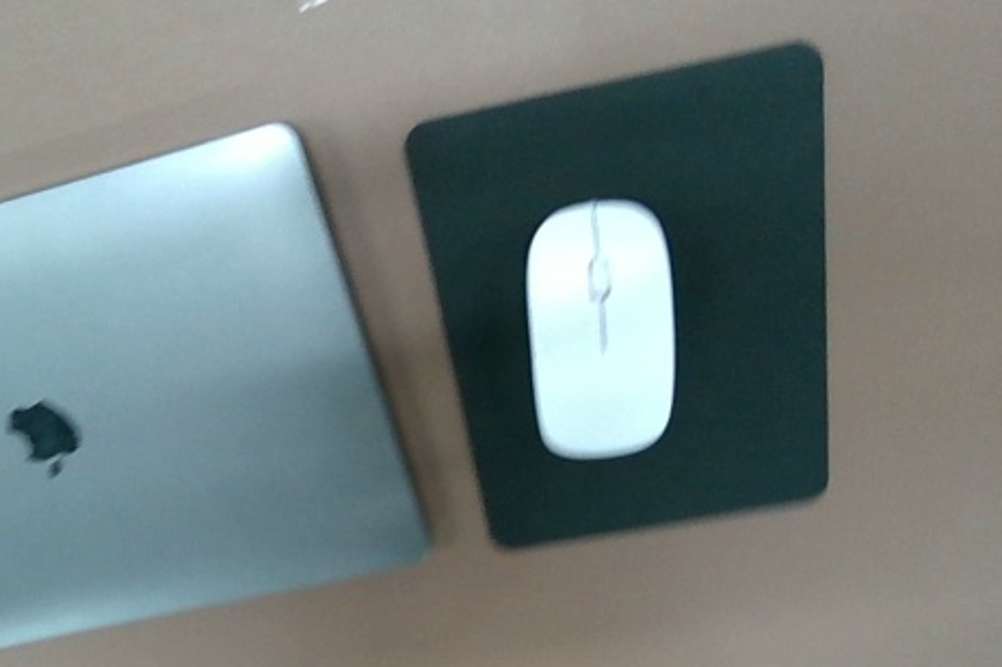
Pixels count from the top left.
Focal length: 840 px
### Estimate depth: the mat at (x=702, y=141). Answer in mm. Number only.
330

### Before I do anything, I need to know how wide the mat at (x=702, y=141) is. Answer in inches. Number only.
6.4

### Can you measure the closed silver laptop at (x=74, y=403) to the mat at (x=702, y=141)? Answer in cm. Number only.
28.8

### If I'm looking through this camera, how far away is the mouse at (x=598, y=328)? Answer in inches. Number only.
13.7

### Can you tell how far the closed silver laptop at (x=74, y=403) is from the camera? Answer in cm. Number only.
37.2

